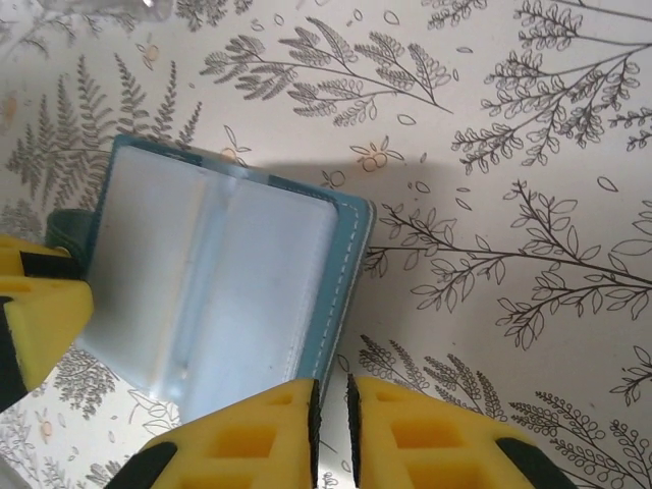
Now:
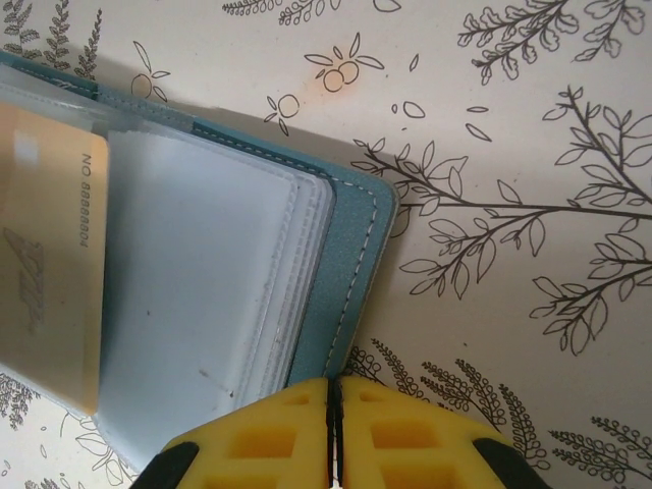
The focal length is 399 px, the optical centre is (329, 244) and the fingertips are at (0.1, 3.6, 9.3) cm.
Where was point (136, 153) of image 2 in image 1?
[222, 197]
